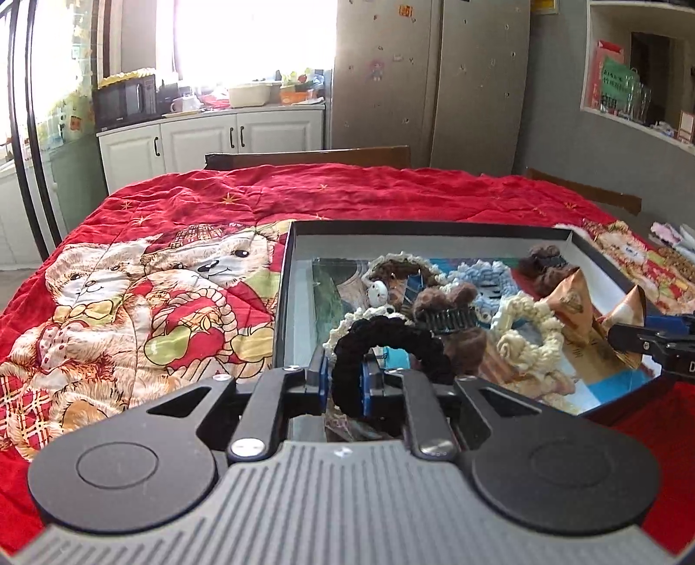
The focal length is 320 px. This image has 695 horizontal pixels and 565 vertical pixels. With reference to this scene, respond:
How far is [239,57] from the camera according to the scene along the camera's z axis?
64.65 inches

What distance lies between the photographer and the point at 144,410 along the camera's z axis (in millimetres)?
68

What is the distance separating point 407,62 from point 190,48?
1482 mm

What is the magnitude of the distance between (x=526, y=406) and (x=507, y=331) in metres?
0.135

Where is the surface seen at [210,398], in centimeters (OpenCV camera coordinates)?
(-3.7, 3.4, 7.9)

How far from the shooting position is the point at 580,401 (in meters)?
0.158

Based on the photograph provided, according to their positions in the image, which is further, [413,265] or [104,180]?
[104,180]

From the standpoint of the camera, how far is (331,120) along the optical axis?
1235 millimetres

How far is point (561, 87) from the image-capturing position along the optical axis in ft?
3.316

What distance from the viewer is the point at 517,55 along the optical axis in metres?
1.084

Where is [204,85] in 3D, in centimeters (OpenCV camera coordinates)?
(-85.8, -117.3, 160.3)

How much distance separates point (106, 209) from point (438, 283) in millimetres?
466

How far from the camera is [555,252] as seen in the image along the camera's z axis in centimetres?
26.3

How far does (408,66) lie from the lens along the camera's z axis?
1115 millimetres

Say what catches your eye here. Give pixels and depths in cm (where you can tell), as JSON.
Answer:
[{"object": "shallow black box", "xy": [435, 228], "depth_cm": 29.4}, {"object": "black knitted scrunchie", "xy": [387, 343]}, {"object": "red teddy-bear quilt", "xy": [130, 283], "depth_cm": 25.6}]

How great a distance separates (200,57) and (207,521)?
233.1 cm

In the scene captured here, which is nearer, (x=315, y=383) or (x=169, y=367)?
(x=315, y=383)

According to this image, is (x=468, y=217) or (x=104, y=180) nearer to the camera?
(x=468, y=217)
